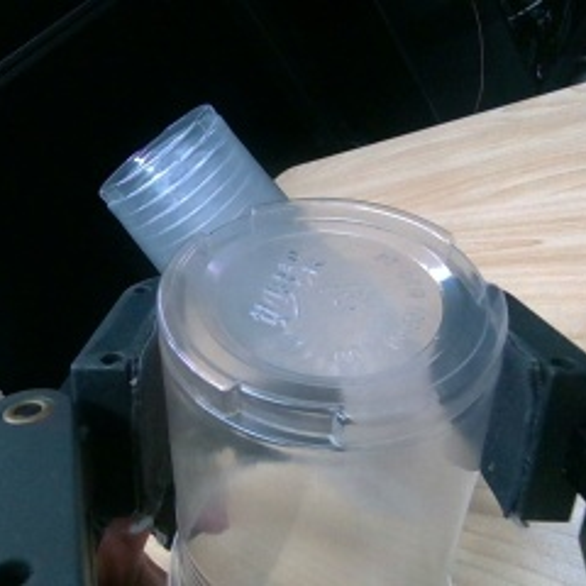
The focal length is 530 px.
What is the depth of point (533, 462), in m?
0.075
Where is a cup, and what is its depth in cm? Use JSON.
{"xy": [333, 316], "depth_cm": 8.3}
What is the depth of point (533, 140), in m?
0.399
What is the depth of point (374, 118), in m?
1.539
